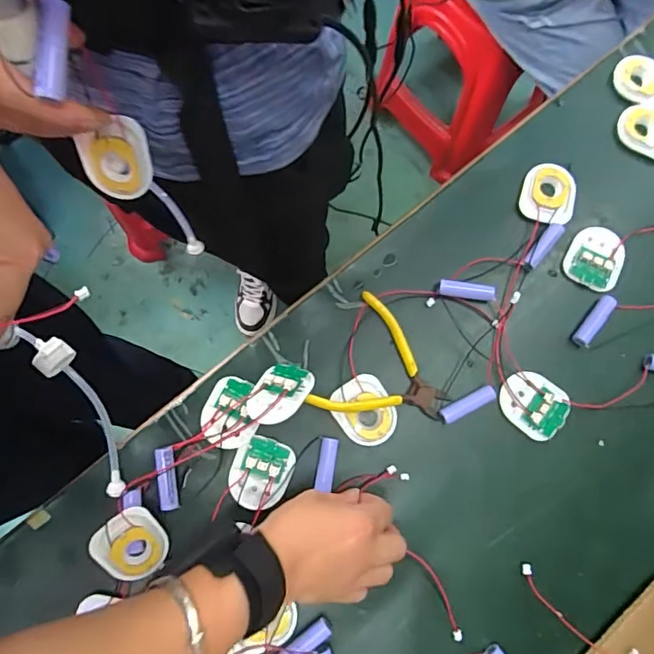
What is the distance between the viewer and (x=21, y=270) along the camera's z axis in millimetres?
271

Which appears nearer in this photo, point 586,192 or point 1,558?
point 1,558

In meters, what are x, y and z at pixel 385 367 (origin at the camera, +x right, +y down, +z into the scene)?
(0.052, 0.036, 0.444)

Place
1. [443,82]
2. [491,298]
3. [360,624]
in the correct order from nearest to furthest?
[360,624] → [491,298] → [443,82]

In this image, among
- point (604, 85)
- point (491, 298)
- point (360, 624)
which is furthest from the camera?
point (604, 85)

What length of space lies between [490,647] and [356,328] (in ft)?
0.92

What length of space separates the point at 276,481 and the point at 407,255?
234 millimetres

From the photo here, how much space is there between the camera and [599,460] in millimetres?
435

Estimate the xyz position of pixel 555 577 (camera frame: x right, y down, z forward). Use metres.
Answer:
(0.188, 0.206, 0.414)

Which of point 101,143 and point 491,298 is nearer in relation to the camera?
point 101,143

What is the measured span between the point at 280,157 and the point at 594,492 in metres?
0.39

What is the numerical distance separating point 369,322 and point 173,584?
0.850ft

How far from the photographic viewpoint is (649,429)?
43.8 cm

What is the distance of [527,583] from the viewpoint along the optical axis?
1.351 ft

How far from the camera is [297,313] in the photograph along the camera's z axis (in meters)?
0.46

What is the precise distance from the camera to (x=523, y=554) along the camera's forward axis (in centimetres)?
41.8

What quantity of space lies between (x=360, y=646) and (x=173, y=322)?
39.12 inches

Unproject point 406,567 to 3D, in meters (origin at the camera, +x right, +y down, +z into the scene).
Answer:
(0.066, 0.202, 0.422)

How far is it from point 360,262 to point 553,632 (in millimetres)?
345

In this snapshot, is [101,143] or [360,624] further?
[360,624]

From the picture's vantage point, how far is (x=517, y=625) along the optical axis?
16.04 inches

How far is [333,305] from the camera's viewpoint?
1.506 ft

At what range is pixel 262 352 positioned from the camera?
1.483 feet
